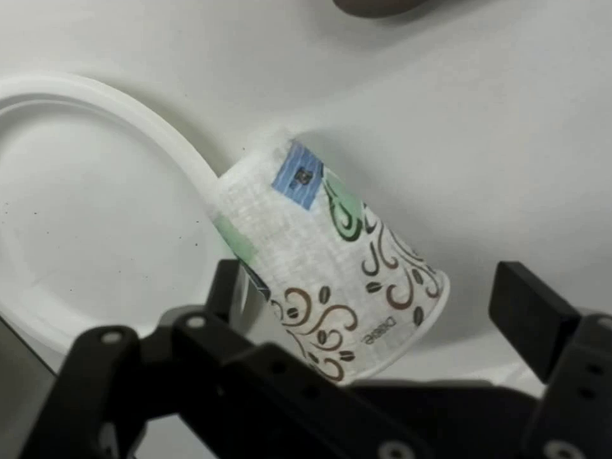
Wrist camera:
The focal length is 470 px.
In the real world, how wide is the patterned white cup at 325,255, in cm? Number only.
6.7
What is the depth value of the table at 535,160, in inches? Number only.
9.2
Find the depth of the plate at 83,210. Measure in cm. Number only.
32.4
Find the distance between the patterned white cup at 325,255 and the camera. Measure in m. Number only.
0.208
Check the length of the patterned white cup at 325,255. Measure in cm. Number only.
11.4
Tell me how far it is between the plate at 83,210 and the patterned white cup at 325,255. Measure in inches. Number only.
7.7
